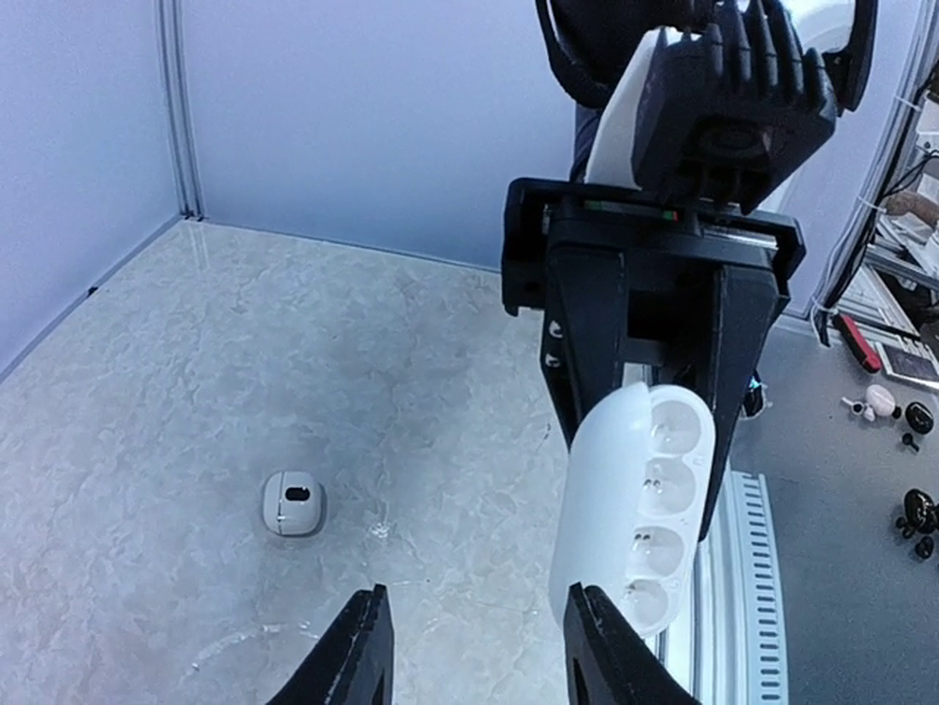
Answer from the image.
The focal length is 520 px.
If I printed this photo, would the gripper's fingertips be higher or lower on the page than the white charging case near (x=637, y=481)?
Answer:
lower
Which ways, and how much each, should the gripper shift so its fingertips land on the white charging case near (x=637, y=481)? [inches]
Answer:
right 1.4 inches, up 0.5 inches, forward 1.0 inches
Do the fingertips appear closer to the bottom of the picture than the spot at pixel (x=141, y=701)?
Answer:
no
